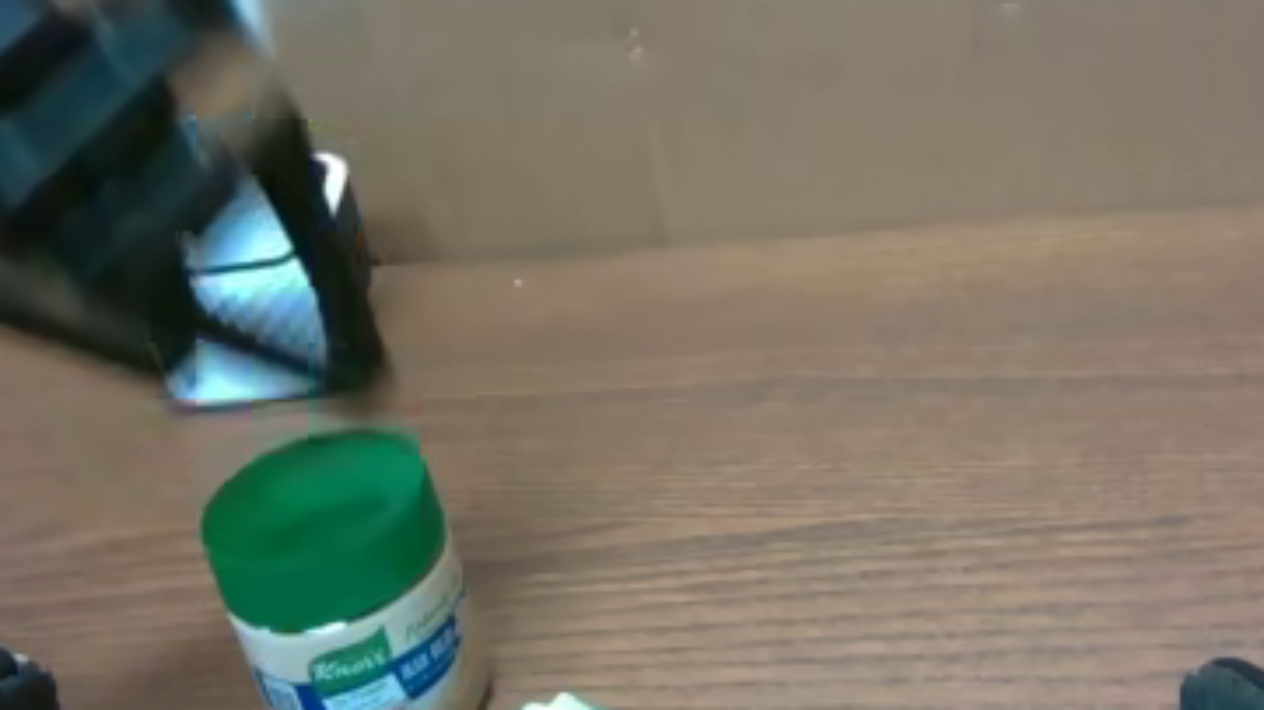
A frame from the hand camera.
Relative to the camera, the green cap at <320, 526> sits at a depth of 0.311 metres.
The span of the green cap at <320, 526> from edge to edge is 0.061 metres.
